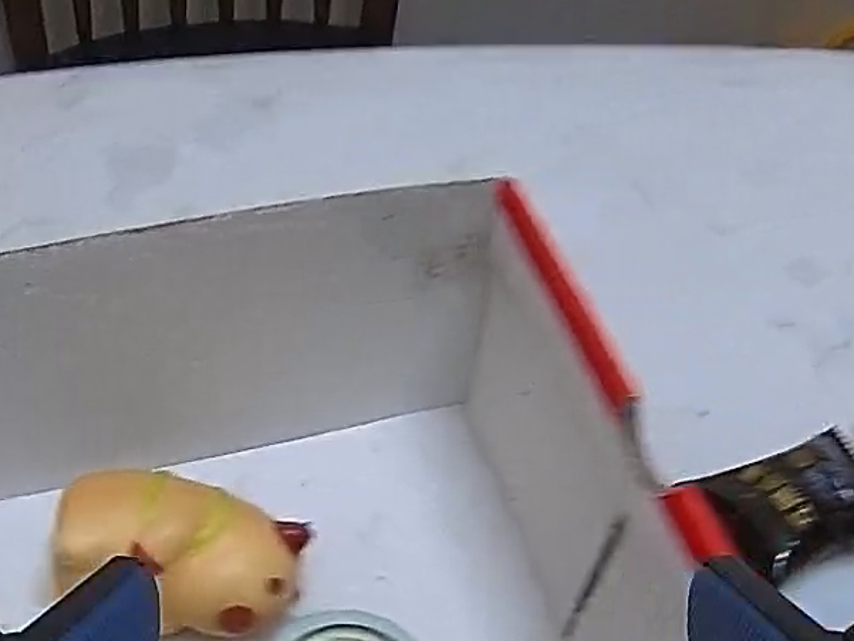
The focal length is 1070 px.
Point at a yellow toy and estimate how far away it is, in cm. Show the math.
Location: (219, 556)
Opposite edges: (55, 520), (296, 592)
Span in the image = sqrt((296 - 55)^2 + (592 - 520)^2) = 252 px
Actual span: about 7.3 cm
Distance from the camera = focal length * actual span / span in the image = 1070 * 7.3 / 252 = 31.0 cm
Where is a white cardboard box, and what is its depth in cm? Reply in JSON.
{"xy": [392, 370], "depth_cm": 36.4}
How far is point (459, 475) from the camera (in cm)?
37.1
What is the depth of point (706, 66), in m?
0.571
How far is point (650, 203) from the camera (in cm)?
48.4
